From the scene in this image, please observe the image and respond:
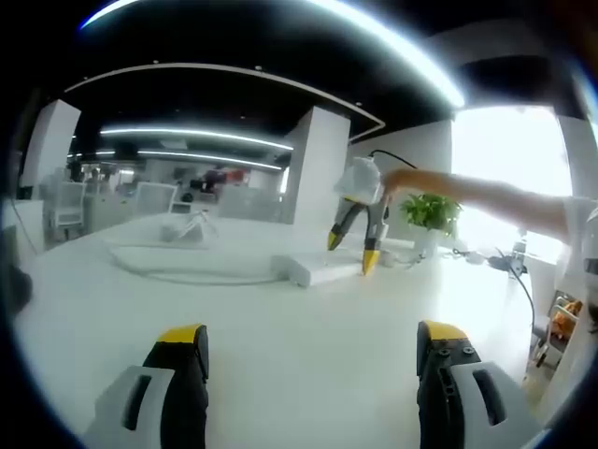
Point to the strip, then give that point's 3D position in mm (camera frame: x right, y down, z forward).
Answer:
[321,269], at (23, 58, 282)

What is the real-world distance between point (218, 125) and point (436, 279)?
14.247ft

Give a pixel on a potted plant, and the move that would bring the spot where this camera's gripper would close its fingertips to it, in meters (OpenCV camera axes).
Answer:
(433, 210), offset (0.644, -0.151, 0.726)

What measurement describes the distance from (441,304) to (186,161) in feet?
15.302

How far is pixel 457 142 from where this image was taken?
1.683 m

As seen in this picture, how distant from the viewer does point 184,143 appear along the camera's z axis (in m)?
3.451

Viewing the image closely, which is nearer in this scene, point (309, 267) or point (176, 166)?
point (309, 267)

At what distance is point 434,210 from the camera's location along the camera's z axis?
0.847 metres

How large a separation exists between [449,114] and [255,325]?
9.663 feet

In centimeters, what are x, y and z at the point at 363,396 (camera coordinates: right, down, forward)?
(3.3, 9.7, 8.2)

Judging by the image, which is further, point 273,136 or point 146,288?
point 273,136

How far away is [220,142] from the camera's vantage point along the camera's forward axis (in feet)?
12.120

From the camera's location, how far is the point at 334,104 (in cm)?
261.7

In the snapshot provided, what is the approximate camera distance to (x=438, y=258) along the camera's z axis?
70.9cm

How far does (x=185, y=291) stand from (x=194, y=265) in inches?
3.57

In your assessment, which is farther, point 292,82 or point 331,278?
point 292,82

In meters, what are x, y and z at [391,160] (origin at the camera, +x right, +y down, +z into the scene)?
(1.268, -1.036, 2.638)

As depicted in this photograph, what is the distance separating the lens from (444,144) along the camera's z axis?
6.068 ft

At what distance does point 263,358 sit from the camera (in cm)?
10.8
